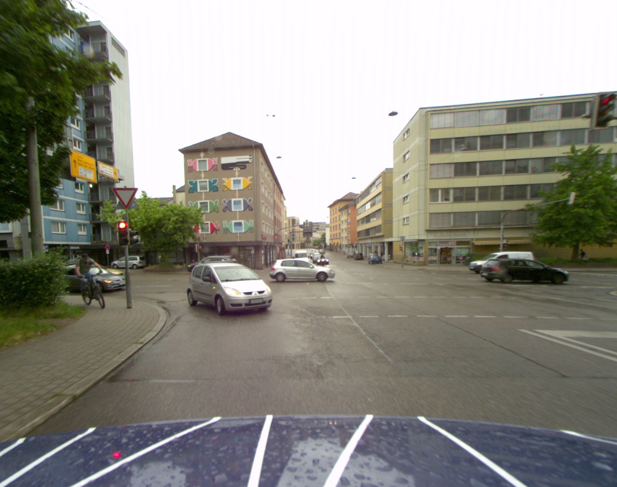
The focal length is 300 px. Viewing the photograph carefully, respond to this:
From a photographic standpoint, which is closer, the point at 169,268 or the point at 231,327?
the point at 231,327

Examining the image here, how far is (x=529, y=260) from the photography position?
2589cm

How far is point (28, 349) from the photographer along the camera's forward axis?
4.90m

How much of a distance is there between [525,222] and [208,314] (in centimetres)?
4180

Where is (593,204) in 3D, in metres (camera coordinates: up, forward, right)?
(3.83, 35.92, 29.42)

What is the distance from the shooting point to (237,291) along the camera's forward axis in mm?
8222

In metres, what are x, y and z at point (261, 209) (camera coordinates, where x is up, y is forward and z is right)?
(4.42, 38.56, -6.43)

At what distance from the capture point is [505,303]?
11238mm

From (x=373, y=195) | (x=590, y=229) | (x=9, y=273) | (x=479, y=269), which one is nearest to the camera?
(x=9, y=273)

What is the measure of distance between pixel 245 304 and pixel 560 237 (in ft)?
126

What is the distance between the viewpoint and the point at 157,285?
18010mm

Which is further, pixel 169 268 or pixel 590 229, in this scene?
pixel 590 229

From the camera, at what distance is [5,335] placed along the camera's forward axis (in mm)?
4962

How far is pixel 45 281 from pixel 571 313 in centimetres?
1459

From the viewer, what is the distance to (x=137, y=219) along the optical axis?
26151 millimetres

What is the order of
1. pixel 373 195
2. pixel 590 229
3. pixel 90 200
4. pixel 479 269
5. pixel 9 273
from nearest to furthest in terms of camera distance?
pixel 9 273, pixel 479 269, pixel 590 229, pixel 90 200, pixel 373 195

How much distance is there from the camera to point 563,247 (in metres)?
39.7

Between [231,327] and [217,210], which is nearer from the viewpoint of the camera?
[231,327]

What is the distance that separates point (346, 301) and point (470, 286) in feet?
29.6

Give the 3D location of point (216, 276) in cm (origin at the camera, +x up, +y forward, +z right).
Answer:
(-104, 890, -295)

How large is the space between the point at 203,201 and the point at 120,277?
24049 mm

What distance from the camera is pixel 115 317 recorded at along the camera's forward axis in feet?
27.0

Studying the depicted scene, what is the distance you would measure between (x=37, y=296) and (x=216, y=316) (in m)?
4.78
